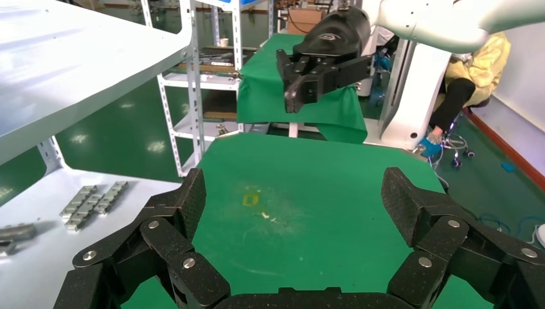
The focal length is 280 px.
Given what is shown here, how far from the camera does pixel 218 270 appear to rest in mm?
465

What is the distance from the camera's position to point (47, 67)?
16.03 inches

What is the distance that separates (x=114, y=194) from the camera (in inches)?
28.85

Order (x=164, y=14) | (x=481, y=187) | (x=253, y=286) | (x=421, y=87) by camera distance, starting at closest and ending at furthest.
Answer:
(x=253, y=286), (x=421, y=87), (x=481, y=187), (x=164, y=14)

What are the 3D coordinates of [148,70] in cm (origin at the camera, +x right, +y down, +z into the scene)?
(-20.3, -14.3, 45.4)

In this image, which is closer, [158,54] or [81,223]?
[158,54]

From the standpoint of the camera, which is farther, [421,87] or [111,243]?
[421,87]

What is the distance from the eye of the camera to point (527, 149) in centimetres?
285.5

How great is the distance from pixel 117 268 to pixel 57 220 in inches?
28.99

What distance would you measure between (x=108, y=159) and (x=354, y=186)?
236.4cm

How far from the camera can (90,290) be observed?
0.079 metres

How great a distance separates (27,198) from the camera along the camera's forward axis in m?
0.718

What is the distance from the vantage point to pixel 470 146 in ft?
10.622

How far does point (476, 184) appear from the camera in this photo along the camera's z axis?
2654mm

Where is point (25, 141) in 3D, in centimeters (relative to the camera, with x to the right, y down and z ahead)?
(-24.5, -1.6, 27.4)

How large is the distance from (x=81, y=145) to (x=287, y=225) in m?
2.705

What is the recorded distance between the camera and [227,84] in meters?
1.652

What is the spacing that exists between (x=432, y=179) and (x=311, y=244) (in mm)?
398

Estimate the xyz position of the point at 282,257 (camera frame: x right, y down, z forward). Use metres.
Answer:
(0.016, 0.174, 0.492)

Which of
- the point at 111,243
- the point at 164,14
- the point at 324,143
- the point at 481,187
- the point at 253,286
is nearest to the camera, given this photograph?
the point at 111,243

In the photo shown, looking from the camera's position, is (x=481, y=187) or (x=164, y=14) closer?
(x=481, y=187)

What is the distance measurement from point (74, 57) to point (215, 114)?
1486mm

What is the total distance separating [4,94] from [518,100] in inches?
156.21
